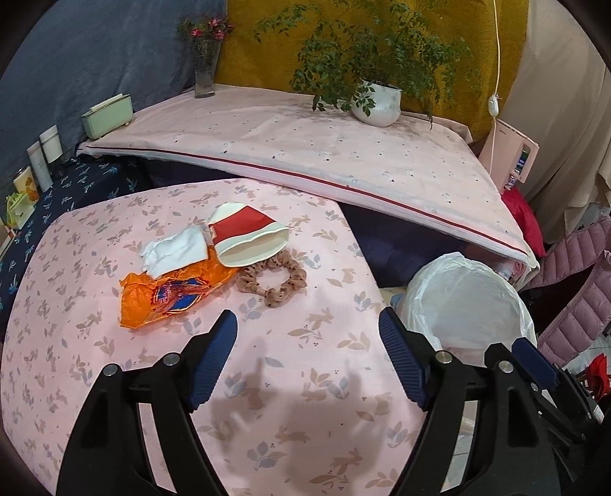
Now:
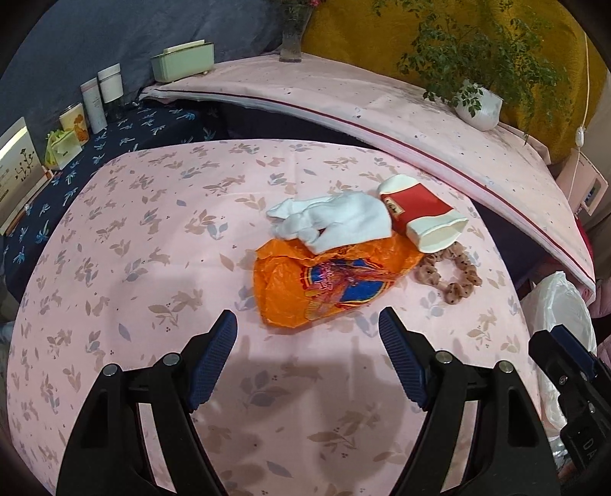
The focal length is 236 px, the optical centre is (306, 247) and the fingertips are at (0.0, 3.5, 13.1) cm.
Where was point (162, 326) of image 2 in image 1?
[82, 336]
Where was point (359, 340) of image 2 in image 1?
[184, 338]
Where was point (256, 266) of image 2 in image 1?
[123, 292]
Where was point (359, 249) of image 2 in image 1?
[189, 271]
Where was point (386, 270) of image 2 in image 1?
[208, 285]
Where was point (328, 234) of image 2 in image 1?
[159, 264]
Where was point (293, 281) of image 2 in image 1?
[145, 300]
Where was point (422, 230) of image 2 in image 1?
[220, 250]
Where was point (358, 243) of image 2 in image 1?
[184, 267]
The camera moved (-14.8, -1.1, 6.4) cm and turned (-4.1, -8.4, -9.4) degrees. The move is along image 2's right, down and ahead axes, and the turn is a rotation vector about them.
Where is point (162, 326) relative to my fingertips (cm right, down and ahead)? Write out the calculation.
In image 1: (82, 336)
Lens distortion: too large to triangulate
Estimated depth ≈ 15.7 cm
Right of the camera ≈ -11.7 cm
Down from the camera ≈ 6.4 cm
Offset = (right, down, depth) - fingertips = (-11.7, 6.4, 15.7) - (0.0, 3.5, 13.1) = (-11.7, 2.9, 2.6) cm
Between the fingers? no
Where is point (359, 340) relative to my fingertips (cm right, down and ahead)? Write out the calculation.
In image 1: (184, 338)
Lens distortion: too large to triangulate
Estimated depth ≈ 16.8 cm
Right of the camera ≈ 4.1 cm
Down from the camera ≈ 7.1 cm
Offset = (right, down, depth) - fingertips = (4.1, 7.1, 16.8) - (0.0, 3.5, 13.1) = (4.1, 3.6, 3.7) cm
Between the fingers? no
